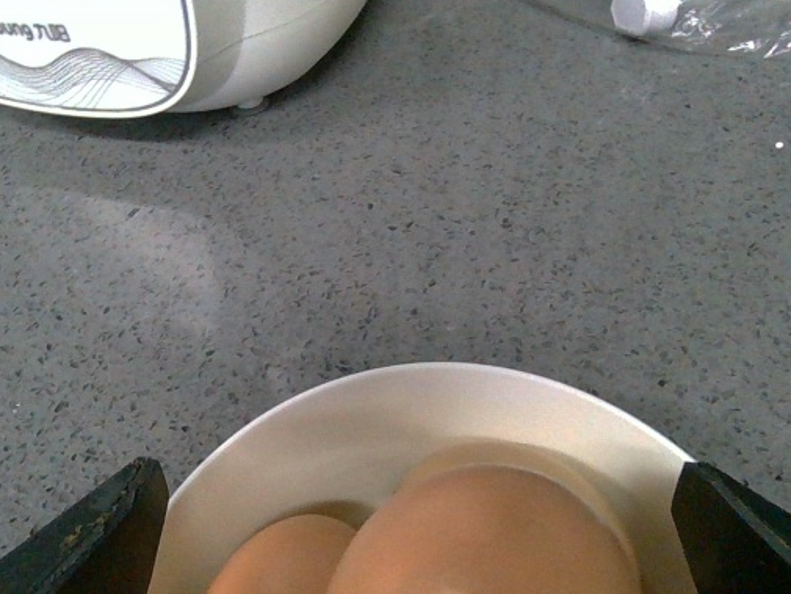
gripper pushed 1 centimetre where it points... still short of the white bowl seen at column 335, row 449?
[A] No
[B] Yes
B
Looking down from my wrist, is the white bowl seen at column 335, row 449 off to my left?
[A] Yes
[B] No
A
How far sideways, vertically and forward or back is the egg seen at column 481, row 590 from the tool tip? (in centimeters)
right 1.0 centimetres, then down 0.8 centimetres, then back 1.5 centimetres
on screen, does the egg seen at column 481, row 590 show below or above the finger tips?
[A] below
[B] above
A
